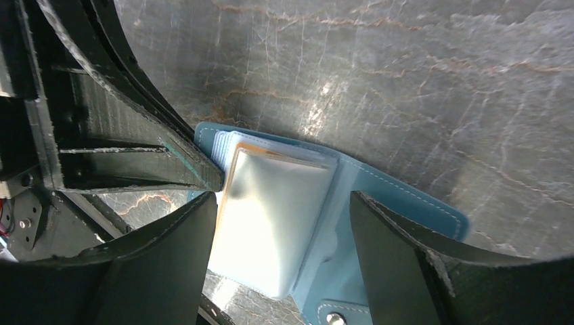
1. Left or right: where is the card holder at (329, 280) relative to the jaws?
right
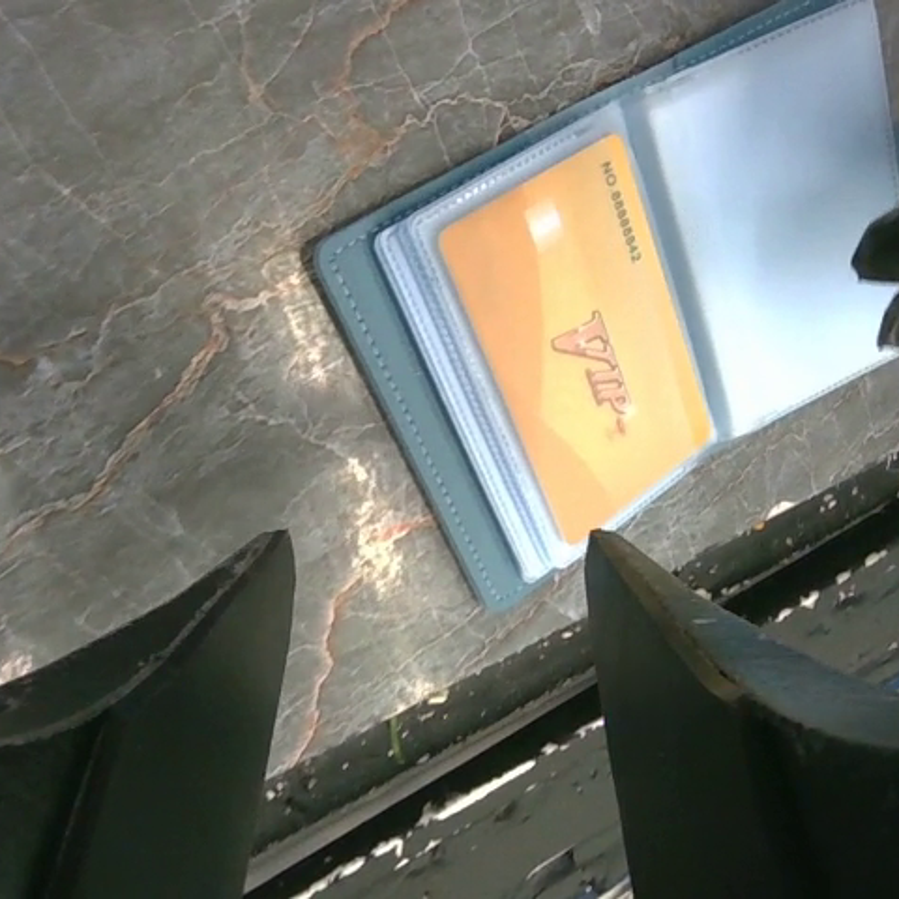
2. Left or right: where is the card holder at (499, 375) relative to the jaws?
right
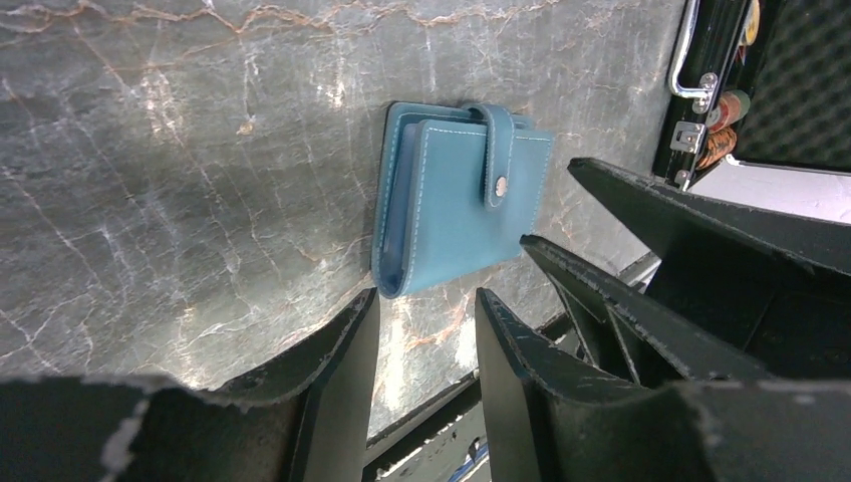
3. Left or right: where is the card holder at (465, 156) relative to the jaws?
right
